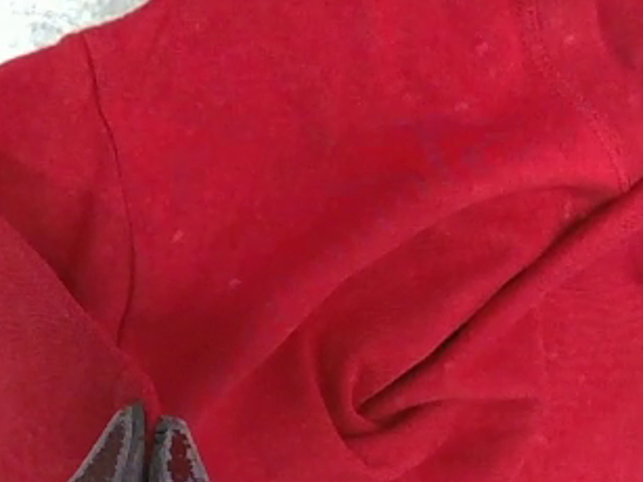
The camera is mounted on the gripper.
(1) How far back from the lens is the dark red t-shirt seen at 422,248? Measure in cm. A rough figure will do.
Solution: 27 cm
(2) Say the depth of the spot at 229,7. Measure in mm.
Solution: 235 mm
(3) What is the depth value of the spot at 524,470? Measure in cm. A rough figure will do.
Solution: 31 cm
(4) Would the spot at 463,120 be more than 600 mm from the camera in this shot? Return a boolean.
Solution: False
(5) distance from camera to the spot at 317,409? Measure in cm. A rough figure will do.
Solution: 25 cm
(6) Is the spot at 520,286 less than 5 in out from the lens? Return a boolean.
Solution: False
